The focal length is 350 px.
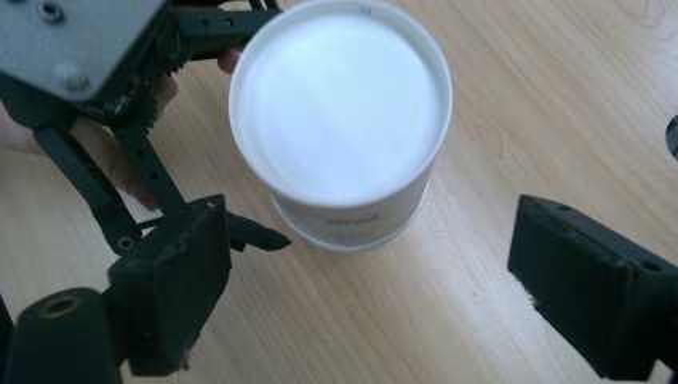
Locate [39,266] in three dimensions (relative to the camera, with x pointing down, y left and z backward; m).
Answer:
(0.059, 0.237, -0.273)

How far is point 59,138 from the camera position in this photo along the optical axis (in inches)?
4.84

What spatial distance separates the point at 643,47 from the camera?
10.82 inches

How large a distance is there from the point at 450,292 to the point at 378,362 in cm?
7.2

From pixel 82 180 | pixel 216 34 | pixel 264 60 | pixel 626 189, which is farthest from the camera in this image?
pixel 626 189

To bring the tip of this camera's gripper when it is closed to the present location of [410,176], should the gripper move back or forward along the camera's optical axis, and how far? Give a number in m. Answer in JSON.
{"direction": "back", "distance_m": 0.019}

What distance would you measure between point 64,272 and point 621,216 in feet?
1.399

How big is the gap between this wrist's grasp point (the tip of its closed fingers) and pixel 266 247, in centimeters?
7.0

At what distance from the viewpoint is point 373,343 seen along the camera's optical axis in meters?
0.249

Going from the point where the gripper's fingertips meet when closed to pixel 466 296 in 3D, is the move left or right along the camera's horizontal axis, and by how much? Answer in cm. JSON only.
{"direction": "right", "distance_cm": 8.4}

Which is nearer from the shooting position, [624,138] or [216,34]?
[216,34]

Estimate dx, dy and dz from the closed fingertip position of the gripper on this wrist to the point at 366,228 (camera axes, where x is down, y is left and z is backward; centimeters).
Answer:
(0.6, -0.1, -1.0)

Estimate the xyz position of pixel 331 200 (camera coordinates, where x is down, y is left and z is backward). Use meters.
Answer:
(0.002, 0.002, -0.092)

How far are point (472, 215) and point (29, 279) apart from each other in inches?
13.70

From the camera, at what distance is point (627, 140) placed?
26.3 centimetres

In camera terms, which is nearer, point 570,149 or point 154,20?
point 154,20

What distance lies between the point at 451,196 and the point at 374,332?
0.379 feet

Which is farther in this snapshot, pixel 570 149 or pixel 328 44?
pixel 570 149

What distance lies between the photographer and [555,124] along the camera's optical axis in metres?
0.269

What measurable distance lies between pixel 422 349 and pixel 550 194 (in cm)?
14.9

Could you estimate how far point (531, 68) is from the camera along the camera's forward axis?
0.910ft

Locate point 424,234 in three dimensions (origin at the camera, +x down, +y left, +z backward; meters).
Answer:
(0.032, -0.064, -0.260)

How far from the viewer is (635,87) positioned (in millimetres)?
270

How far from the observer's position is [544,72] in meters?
0.276

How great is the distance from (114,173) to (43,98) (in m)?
0.035

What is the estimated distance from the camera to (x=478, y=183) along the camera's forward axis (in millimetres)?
264

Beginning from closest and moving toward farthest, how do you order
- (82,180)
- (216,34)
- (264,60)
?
(264,60), (82,180), (216,34)
